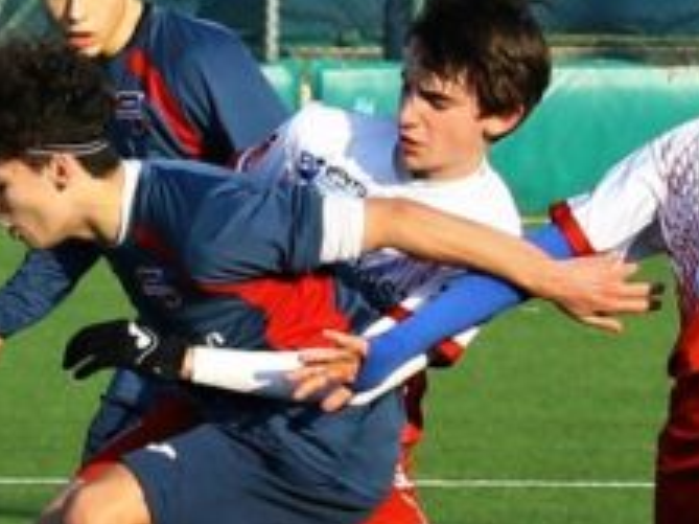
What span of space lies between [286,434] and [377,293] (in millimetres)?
833

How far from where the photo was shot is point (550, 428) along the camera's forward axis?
106 ft

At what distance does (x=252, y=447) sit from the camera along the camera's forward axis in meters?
14.9

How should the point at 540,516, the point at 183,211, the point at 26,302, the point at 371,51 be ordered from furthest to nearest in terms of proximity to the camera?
the point at 371,51
the point at 540,516
the point at 26,302
the point at 183,211

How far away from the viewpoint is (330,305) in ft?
49.8

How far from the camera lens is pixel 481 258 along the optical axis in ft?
47.8

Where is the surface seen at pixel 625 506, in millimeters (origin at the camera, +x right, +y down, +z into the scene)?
(929, 824, 28072)

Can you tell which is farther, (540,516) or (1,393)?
(1,393)

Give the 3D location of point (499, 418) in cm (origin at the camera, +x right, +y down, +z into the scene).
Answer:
(59, 62, 3293)

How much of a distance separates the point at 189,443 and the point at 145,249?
42 centimetres

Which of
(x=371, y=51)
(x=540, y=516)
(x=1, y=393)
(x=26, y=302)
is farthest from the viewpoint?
(x=371, y=51)

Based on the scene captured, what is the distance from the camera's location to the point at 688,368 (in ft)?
49.2

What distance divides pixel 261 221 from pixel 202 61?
3598 mm

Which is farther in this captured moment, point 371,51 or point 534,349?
point 371,51

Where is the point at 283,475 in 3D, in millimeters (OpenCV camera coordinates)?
(-118, 383, 14988)

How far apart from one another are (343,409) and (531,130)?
35.0 m

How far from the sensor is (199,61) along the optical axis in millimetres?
18100

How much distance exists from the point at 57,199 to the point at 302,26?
40.2 metres

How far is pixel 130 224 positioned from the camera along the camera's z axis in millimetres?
14689

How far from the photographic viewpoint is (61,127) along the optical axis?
1457 centimetres

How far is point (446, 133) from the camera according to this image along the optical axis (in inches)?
620

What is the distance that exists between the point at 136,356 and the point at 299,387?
30 cm
